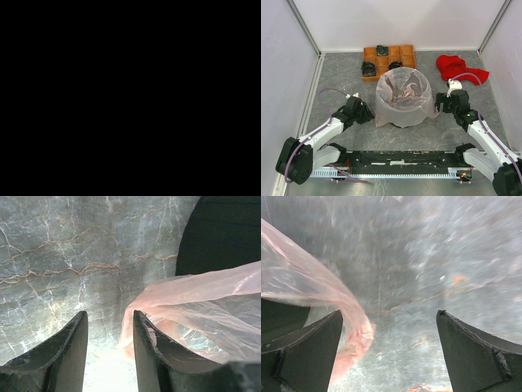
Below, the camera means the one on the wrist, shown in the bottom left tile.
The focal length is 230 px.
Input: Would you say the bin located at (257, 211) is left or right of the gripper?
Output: I'm going with right.
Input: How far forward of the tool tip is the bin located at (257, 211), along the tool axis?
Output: 0.053 m ahead.
